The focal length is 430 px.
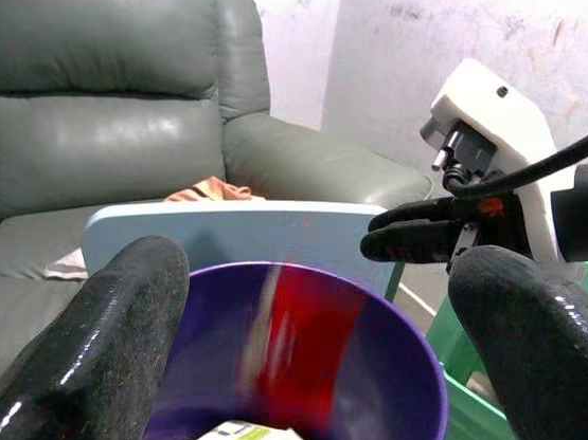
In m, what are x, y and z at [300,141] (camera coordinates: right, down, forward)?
(0.014, -0.175, 0.961)

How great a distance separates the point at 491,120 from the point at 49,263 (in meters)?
0.731

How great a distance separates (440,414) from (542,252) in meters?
0.186

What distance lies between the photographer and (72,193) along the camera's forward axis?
2.911 ft

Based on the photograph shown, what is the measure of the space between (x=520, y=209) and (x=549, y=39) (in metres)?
0.895

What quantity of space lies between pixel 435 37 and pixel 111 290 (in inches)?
48.54

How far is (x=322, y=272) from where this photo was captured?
1.545ft

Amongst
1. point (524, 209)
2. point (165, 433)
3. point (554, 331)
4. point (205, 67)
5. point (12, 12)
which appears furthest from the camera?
point (205, 67)

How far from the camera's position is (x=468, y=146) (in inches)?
7.23

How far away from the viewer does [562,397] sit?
67 millimetres

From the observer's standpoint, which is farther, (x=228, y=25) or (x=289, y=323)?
(x=228, y=25)

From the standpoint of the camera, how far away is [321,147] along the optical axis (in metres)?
0.933

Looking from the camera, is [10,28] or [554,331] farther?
[10,28]

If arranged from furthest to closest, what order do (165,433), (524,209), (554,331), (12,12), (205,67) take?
(205,67), (12,12), (165,433), (524,209), (554,331)

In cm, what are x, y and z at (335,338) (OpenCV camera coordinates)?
(4.7, 13.5, 48.7)

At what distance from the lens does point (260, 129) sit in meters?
1.042

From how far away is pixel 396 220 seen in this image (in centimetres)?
28.1

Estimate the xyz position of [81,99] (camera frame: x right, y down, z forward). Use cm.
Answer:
(-45.7, -25.8, 91.8)

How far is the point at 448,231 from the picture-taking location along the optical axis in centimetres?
23.5

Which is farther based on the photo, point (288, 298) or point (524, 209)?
point (288, 298)

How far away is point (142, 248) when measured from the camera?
0.291 ft

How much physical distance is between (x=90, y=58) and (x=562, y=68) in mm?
972

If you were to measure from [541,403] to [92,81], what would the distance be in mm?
1024
